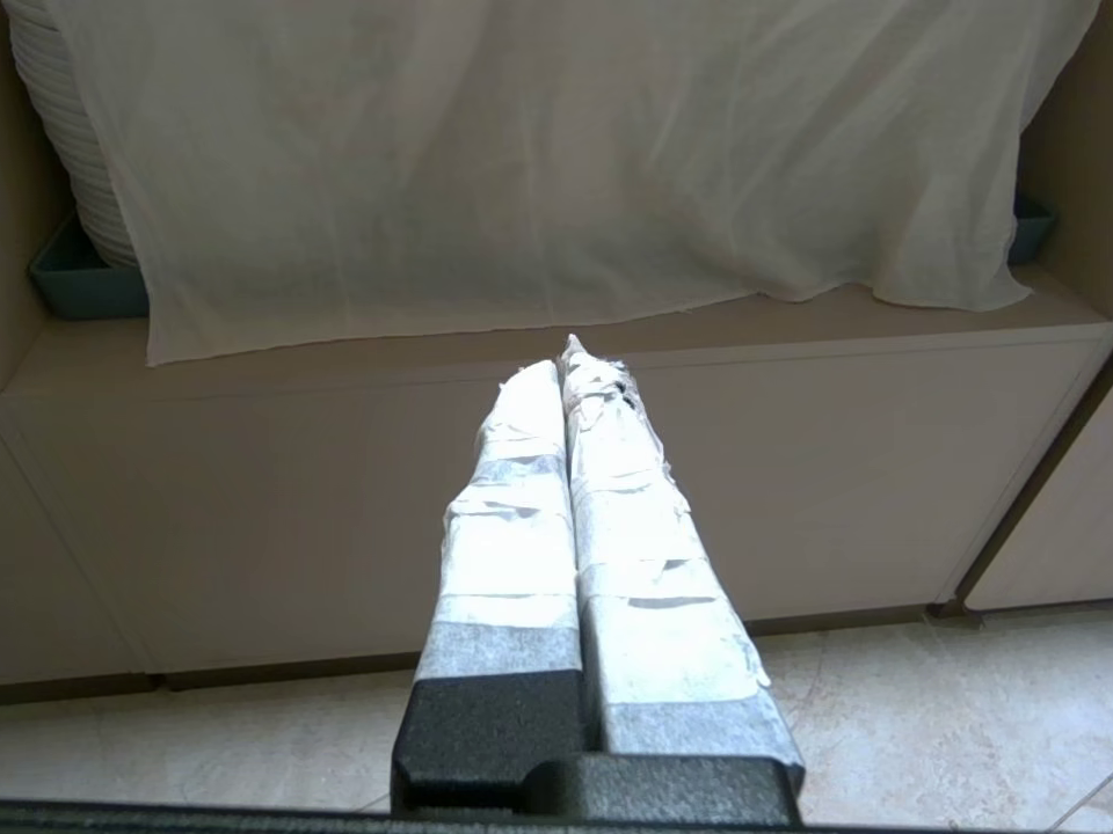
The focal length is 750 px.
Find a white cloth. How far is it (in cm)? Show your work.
Position in the image: (412, 166)
Opposite edges: (114, 182), (1013, 182)
Size in the image = 1013 − 114 = 899 px
True size ≈ 62.0 cm
Depth = focal length × true size / size in the image = 750 × 62.0 / 899 = 51.7 cm
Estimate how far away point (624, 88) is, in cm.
48.6
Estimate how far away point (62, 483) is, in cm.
55.0
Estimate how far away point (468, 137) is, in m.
0.497
